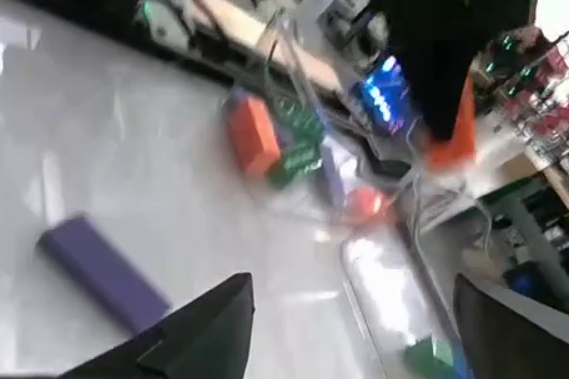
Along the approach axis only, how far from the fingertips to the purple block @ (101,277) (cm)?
~10.0 cm
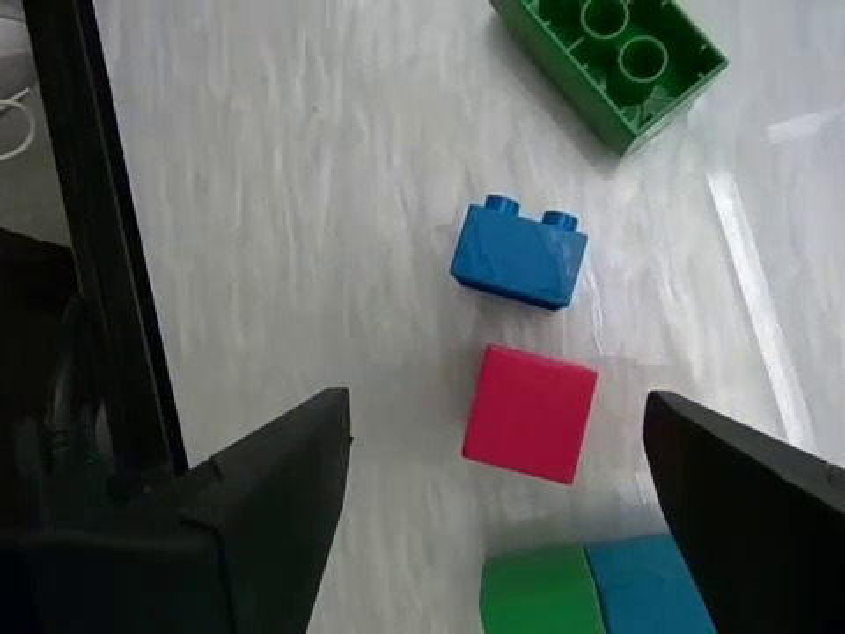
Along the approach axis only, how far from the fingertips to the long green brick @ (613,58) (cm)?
~7.8 cm
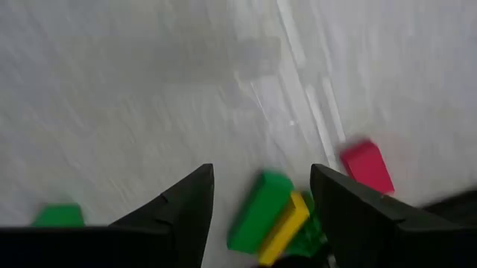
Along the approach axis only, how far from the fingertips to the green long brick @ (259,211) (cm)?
~9.1 cm
